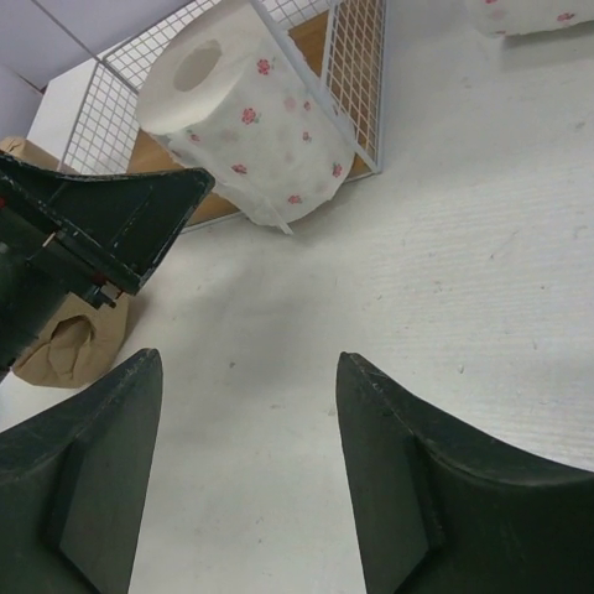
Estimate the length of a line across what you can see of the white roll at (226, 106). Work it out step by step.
True span ≈ 15.1 cm
Endpoints: (174, 38), (308, 212)
Span in the image = √((308 - 174)² + (212 - 38)²) = 220 px
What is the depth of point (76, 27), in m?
0.774
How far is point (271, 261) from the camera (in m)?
0.415
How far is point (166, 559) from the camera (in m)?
0.360
